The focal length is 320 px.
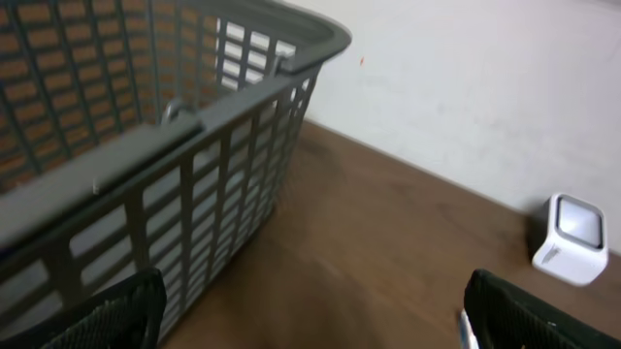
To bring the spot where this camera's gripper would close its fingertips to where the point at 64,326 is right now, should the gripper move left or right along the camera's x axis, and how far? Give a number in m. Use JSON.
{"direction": "left", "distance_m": 0.049}

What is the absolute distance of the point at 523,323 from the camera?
0.229 feet

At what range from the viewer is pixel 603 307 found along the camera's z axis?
0.48m

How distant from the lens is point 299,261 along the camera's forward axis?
1.411ft

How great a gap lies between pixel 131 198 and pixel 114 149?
1.22 inches

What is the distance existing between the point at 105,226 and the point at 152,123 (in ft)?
1.21

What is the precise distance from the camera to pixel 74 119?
367 millimetres

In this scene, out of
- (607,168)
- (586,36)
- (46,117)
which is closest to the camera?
(46,117)

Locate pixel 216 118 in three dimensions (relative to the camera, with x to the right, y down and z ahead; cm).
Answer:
(-4.9, -2.8, 15.9)

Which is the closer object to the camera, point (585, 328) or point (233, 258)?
point (585, 328)

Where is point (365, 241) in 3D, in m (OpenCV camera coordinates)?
(0.079, 0.102, 0.481)

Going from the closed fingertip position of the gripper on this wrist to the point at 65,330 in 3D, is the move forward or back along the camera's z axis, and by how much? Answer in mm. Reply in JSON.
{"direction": "back", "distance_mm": 33}

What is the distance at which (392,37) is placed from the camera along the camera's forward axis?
1.873 feet

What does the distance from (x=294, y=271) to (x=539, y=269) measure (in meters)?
0.41

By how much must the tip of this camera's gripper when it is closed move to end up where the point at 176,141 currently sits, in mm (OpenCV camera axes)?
(-58, -48, 40)

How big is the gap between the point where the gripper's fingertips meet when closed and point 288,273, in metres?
0.33

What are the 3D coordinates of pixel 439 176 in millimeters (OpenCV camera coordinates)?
(264, 4, 662)

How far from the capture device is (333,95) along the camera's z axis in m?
0.68

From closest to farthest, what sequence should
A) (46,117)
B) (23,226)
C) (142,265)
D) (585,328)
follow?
1. (585,328)
2. (23,226)
3. (142,265)
4. (46,117)

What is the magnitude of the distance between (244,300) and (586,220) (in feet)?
1.81

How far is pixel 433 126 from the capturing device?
62.0cm

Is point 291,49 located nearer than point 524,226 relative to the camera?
Yes

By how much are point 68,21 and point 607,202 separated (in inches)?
33.05

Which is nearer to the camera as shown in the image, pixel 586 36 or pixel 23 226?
pixel 23 226

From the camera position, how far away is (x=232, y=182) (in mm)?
260

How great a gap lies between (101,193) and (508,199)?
0.70 meters

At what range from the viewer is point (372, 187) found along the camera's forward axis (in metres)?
0.59
